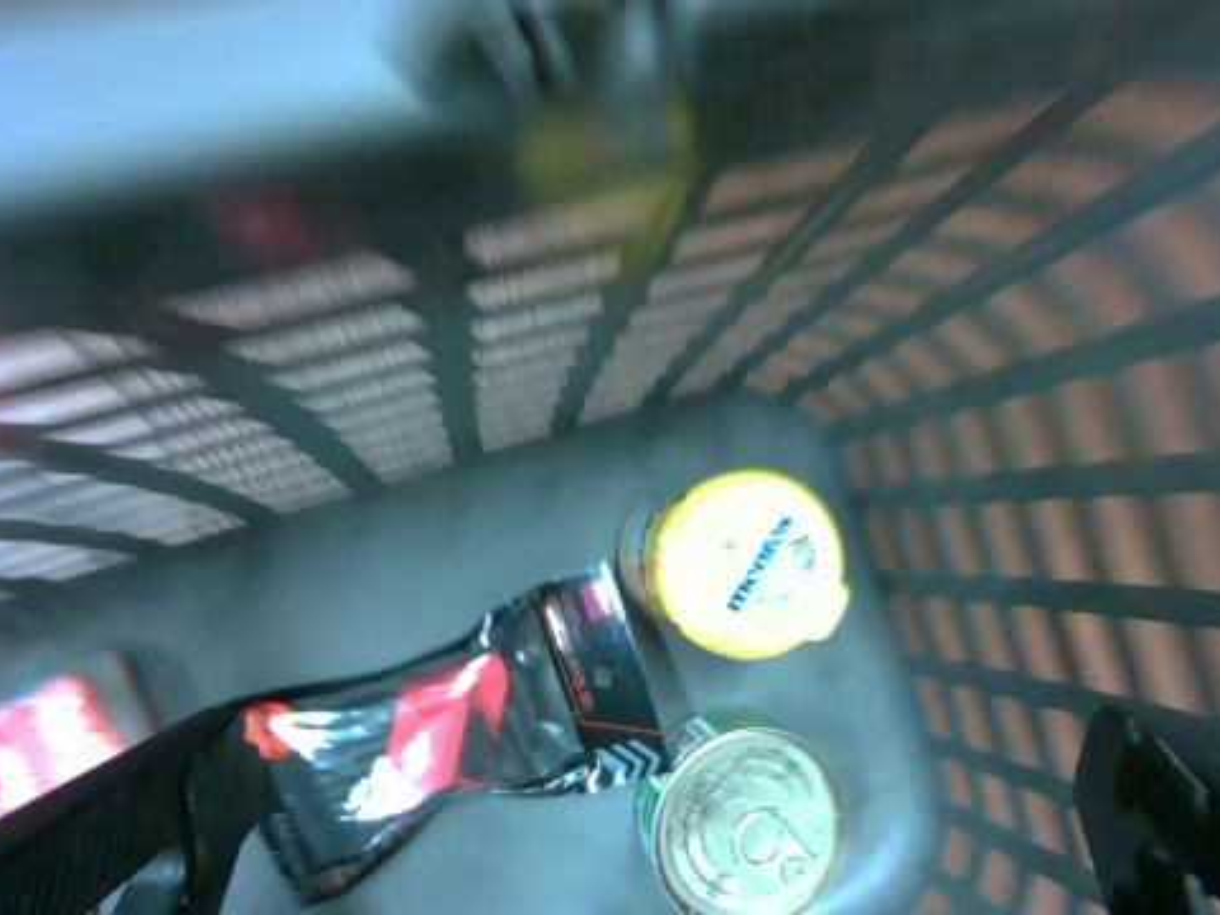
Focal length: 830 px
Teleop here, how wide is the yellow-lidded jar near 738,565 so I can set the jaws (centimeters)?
5.9 centimeters

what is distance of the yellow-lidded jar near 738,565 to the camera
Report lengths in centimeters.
24.1 centimeters

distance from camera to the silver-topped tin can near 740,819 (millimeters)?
309 millimeters

